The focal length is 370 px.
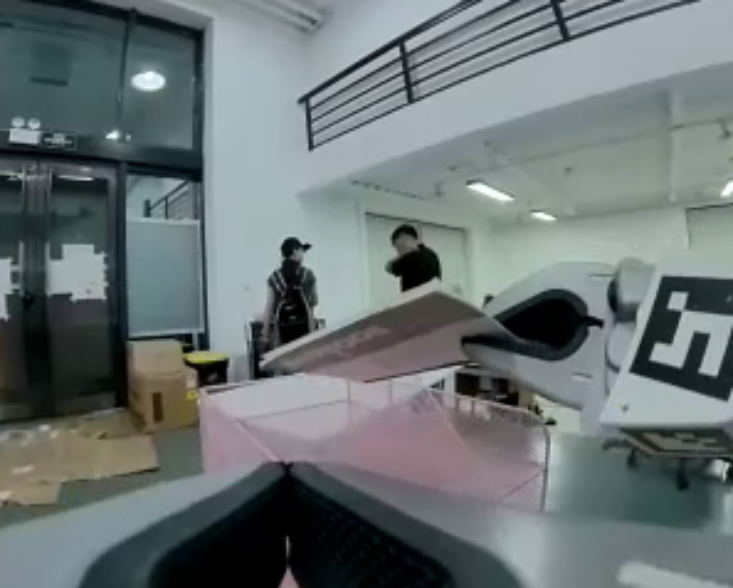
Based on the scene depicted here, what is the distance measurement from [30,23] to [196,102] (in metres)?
1.98

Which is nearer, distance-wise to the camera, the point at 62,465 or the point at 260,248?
the point at 62,465

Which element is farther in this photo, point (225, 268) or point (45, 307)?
point (225, 268)

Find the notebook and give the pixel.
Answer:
[368, 339]

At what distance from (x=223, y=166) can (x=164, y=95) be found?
3.537 ft

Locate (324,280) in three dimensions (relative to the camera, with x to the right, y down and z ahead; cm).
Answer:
(-51.5, -17.0, 461.8)

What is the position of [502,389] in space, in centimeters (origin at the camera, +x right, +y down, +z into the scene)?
(115.0, 78.8, 310.4)

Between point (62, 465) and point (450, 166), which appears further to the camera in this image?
point (450, 166)

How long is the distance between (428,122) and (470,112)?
1.376 ft

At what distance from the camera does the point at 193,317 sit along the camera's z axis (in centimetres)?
359.8

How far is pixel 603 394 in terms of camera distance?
18.2cm

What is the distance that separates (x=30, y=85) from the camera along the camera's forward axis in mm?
2247

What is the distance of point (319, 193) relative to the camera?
457.1 cm

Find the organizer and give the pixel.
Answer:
(383,433)

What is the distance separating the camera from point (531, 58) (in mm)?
2536

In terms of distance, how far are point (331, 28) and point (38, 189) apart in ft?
12.82

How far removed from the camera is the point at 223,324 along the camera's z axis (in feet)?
11.71

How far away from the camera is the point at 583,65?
7.566 feet

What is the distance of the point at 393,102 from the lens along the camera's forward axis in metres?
3.57
